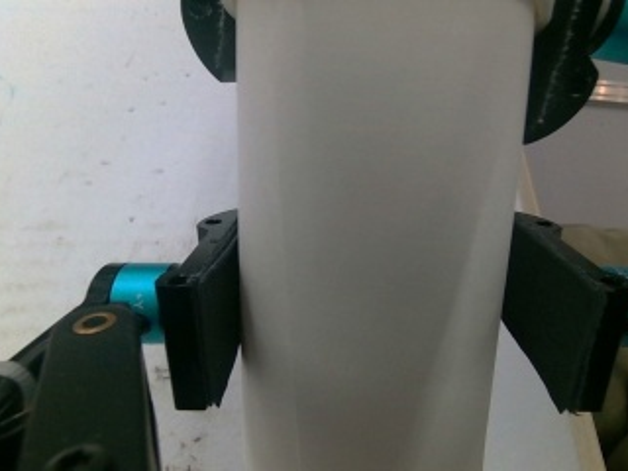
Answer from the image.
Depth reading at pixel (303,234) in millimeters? 71
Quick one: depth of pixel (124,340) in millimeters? 64
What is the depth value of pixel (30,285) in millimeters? 206
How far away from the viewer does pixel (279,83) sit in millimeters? 66
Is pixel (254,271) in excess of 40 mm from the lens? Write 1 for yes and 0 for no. 1
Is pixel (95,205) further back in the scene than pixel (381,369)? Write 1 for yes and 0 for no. 1
